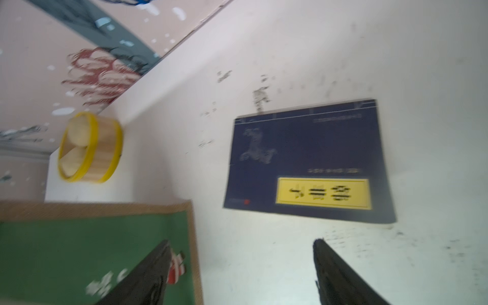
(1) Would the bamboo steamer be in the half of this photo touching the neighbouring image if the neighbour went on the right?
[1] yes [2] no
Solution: 2
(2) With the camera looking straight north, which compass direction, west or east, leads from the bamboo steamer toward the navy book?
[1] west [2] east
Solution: 2
